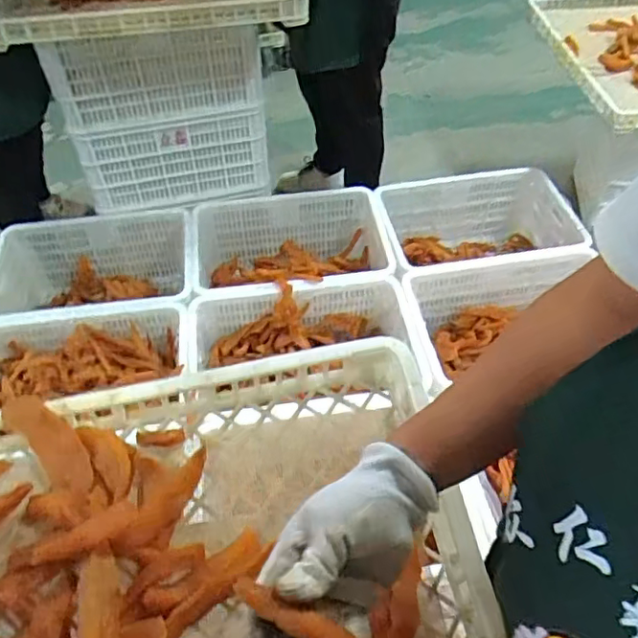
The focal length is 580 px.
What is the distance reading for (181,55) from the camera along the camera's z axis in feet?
4.459

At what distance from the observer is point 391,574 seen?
0.399 metres

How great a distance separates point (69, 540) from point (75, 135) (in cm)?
131.5

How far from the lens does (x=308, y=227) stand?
1753mm

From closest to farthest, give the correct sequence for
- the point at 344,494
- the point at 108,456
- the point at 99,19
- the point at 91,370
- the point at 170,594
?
the point at 344,494 → the point at 170,594 → the point at 108,456 → the point at 99,19 → the point at 91,370

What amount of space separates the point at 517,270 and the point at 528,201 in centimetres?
37.8

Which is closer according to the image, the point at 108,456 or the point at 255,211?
the point at 108,456

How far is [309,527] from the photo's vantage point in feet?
1.255

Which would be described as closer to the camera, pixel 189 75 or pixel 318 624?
pixel 318 624

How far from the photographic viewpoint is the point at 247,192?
1.708m

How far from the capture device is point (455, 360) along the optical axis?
1485mm

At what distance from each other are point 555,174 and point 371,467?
1975mm

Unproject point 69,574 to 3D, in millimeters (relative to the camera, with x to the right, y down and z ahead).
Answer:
(-210, 214, 488)

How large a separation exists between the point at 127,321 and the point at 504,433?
3.895 ft

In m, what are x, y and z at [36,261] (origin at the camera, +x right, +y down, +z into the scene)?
(-0.832, -0.172, 1.689)

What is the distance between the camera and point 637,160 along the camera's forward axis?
78.54 inches

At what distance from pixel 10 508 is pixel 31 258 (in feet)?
4.343

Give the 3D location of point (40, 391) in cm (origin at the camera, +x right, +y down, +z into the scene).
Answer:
(-65.8, 17.0, 136.2)

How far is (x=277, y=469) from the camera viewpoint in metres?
0.562

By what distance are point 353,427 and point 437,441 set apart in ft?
0.586

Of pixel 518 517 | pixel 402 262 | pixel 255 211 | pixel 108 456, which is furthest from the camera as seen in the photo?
pixel 255 211

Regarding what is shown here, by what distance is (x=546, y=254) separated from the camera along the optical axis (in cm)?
152.9

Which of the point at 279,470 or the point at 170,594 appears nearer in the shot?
the point at 170,594
